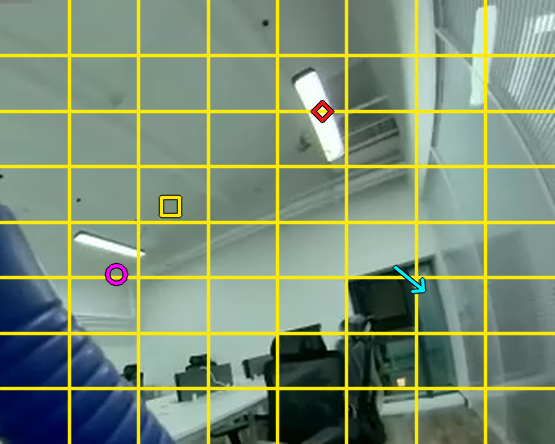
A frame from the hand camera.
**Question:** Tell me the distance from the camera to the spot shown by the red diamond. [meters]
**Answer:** 2.65

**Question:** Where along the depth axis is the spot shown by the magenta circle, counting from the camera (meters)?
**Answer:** 4.77

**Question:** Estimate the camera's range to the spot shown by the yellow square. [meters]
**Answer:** 4.20

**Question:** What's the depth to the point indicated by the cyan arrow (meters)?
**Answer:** 3.81

